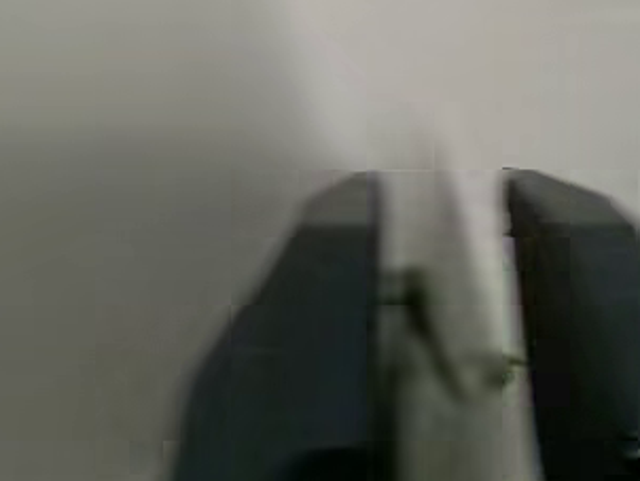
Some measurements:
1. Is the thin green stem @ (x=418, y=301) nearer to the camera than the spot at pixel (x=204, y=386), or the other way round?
Going with the spot at pixel (x=204, y=386).
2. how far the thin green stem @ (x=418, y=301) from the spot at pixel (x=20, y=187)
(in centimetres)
~4.8 cm
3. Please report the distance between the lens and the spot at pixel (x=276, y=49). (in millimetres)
I'd estimate 103 mm.
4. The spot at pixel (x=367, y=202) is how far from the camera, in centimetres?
It's 9.2 cm away.
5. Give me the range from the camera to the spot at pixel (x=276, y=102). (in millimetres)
101 mm or so.
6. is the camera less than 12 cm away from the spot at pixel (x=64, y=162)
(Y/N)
Y
